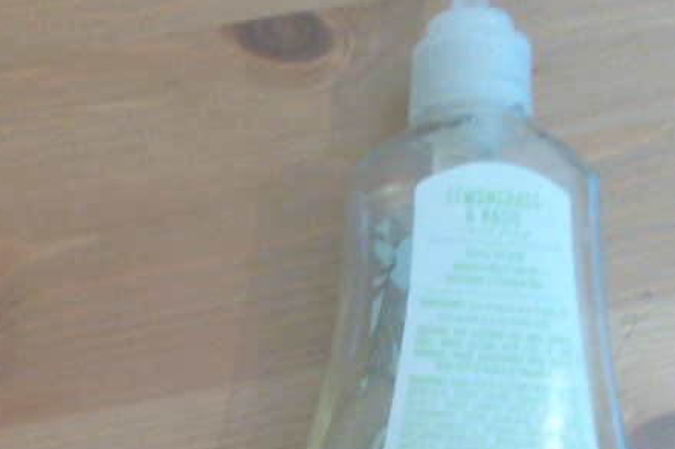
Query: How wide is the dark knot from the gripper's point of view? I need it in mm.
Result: Approx. 13 millimeters
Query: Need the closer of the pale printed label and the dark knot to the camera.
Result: The pale printed label
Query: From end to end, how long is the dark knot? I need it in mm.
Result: Approx. 24 millimeters
